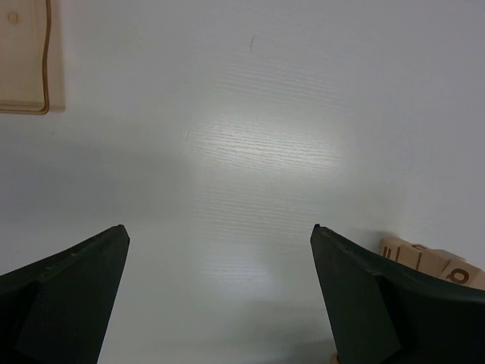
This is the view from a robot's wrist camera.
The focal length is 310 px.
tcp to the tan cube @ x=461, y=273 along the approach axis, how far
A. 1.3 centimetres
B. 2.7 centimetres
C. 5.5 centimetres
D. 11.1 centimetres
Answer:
C
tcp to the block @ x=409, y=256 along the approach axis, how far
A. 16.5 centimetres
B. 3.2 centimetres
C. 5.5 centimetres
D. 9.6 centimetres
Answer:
D
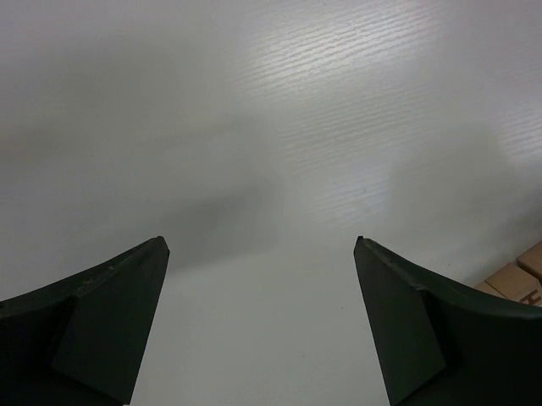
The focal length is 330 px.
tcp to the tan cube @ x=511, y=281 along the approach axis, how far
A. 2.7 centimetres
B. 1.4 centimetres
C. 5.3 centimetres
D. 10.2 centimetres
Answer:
C
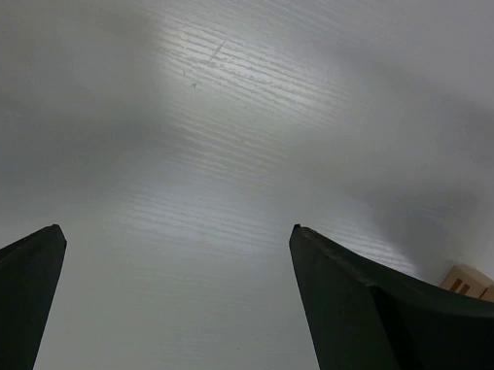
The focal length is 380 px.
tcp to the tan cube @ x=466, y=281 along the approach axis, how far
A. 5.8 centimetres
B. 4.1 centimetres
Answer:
A
